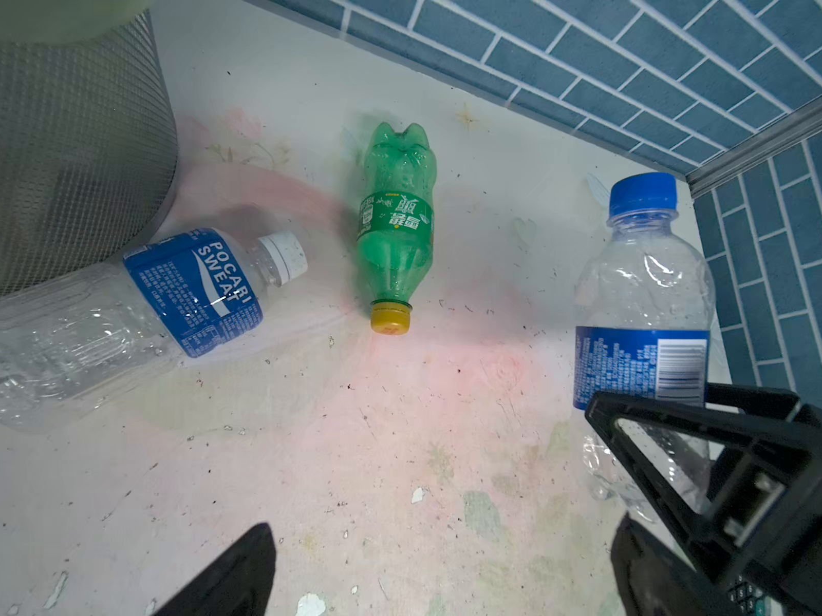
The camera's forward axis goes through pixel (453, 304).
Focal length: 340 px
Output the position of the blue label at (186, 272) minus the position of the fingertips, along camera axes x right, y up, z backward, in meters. (-0.139, 0.084, -0.094)
